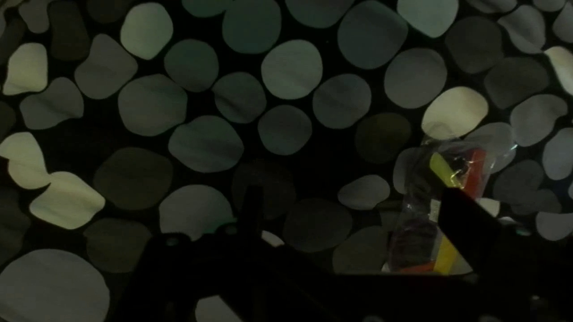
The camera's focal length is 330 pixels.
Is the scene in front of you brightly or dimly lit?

Dimly lit

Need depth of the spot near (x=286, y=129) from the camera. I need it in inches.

9.4 in

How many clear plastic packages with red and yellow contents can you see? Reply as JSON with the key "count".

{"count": 1}

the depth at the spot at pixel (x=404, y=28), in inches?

8.7 in

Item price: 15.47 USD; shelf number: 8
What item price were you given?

15.47 USD

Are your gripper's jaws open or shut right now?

They are open, with a gap between them.

